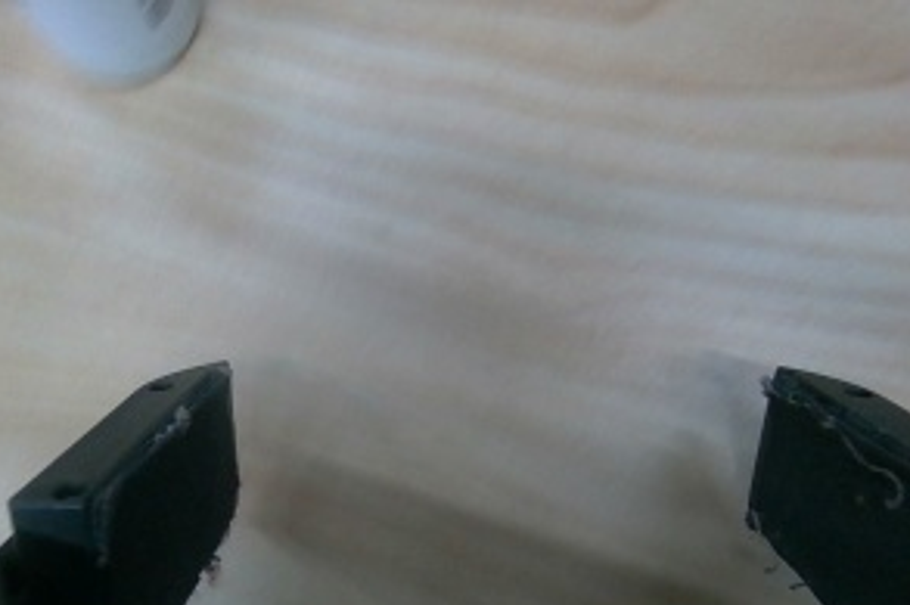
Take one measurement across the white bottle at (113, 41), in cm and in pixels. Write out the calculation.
Physical size: about 2.6 cm
Endpoints: (48, 41), (187, 41)
Size in the image = 187 - 48 = 139 px
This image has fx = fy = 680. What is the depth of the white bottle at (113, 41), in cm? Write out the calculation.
Depth = focal length * physical size / size in the image = 680 * 2.6 / 139 = 12.7 cm
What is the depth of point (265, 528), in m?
0.11
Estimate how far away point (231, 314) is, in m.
0.12
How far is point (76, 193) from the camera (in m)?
0.12
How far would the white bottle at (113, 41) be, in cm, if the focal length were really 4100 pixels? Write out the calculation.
Depth = focal length * physical size / size in the image = 4100 * 2.6 / 139 = 76.7 cm
